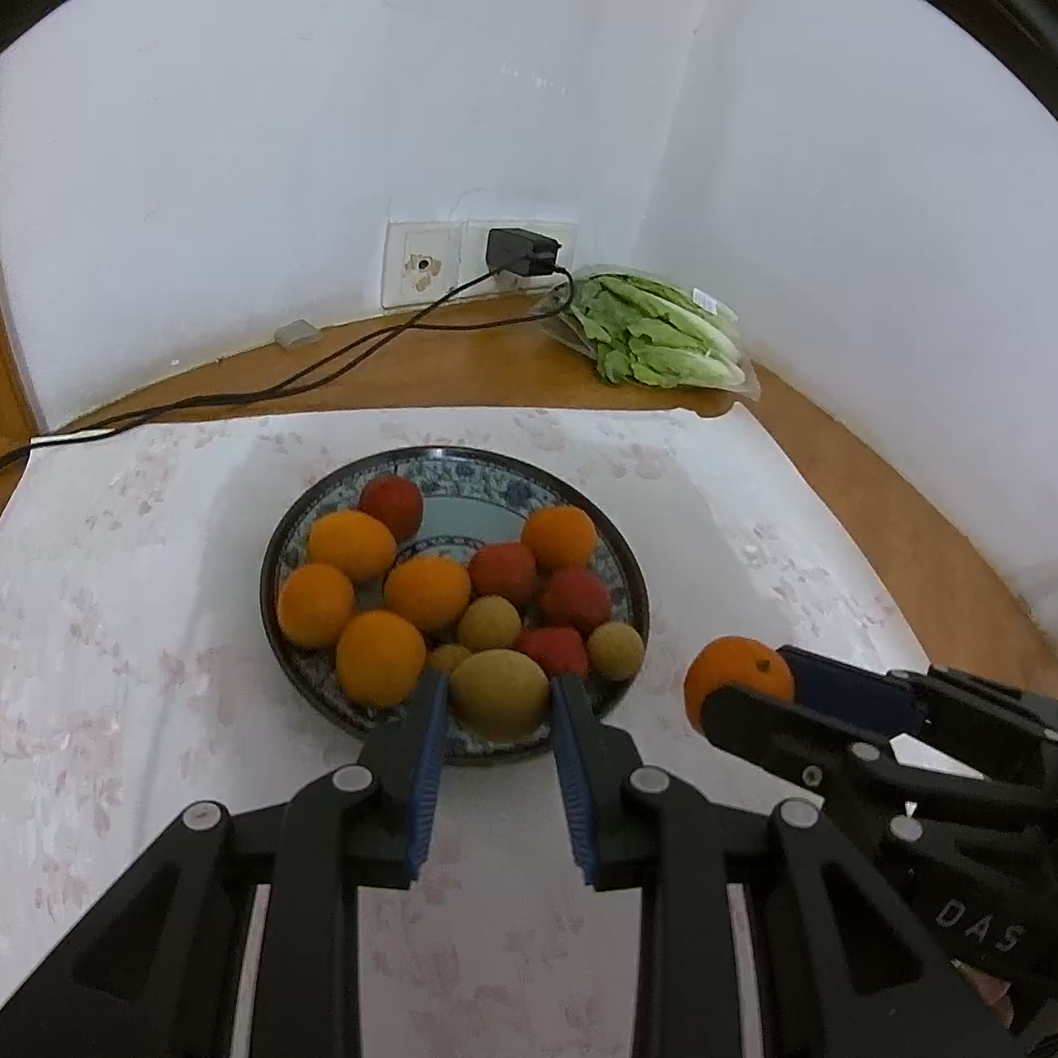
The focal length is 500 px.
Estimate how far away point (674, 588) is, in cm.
26.0
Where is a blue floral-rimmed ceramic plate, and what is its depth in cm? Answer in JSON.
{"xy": [480, 497], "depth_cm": 27.0}
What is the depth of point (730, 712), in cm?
11.4
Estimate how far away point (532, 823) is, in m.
0.17
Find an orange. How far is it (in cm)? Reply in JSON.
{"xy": [317, 596], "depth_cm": 17.7}
